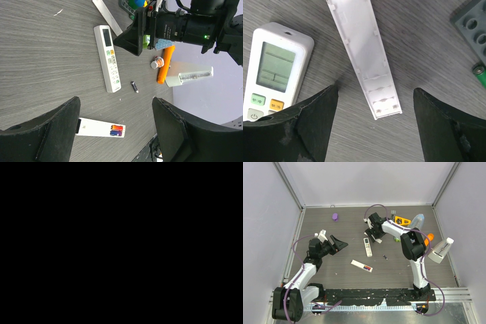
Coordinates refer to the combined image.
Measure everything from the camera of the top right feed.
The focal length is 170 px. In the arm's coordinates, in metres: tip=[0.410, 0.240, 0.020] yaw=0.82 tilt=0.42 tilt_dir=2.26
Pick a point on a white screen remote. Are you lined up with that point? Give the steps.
White screen remote: pixel (276, 70)
Going straight down, the gripper lands at: (374, 86)
Offset right in the picture ~ -0.073 m
Offset up in the picture ~ 0.028 m
Picture right, in the arm's axes = (cos(yaw), sin(yaw)) = (cos(0.82), sin(0.82)) = (0.682, 0.731)
Picture up, in the arm's axes = (-sin(yaw), cos(yaw)) = (-0.731, 0.682)
Move = offset right * picture right + offset up * picture up = -0.073 * (0.682, 0.731) + 0.028 * (-0.731, 0.682) = (-0.070, -0.034) m
New position = tip + move = (0.410, 0.240) + (-0.070, -0.034) = (0.340, 0.206) m
Length of the move = sqrt((-0.070)**2 + (-0.034)**2) = 0.078 m
Lined up (within 0.02 m)? 0.078 >= 0.02, so no
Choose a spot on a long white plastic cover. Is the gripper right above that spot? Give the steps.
Long white plastic cover: pixel (357, 35)
Going straight down, the gripper lands at: (374, 86)
Offset right in the picture ~ -0.013 m
Offset up in the picture ~ 0.049 m
Picture right, in the arm's axes = (cos(yaw), sin(yaw)) = (cos(0.82), sin(0.82)) = (0.682, 0.731)
Picture up, in the arm's axes = (-sin(yaw), cos(yaw)) = (-0.731, 0.682)
Move = offset right * picture right + offset up * picture up = -0.013 * (0.682, 0.731) + 0.049 * (-0.731, 0.682) = (-0.045, 0.024) m
New position = tip + move = (0.410, 0.240) + (-0.045, 0.024) = (0.365, 0.264) m
Length of the move = sqrt((-0.045)**2 + 0.024**2) = 0.051 m
Lined up (within 0.02 m)? 0.051 >= 0.02, so no
